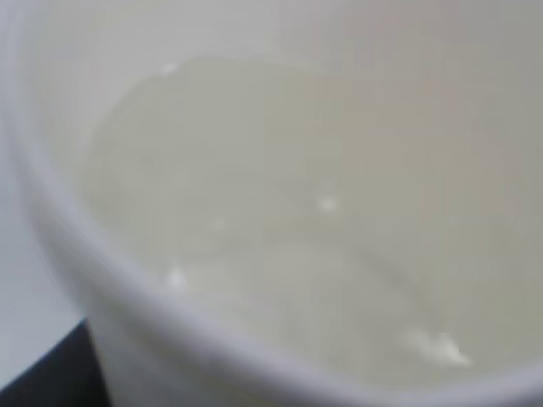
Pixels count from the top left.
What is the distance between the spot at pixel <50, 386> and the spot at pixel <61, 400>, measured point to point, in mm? Approximately 5 mm.
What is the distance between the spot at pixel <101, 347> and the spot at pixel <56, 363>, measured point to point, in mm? Approximately 7 mm.
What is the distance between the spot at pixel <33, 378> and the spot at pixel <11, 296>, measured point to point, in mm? Approximately 165 mm.
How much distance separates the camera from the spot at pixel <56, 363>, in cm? Approximately 9.0 cm.
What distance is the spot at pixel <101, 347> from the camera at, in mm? The camera is 94 mm from the spot at pixel <101, 347>.
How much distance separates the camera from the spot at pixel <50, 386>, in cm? 8.4 cm or so.
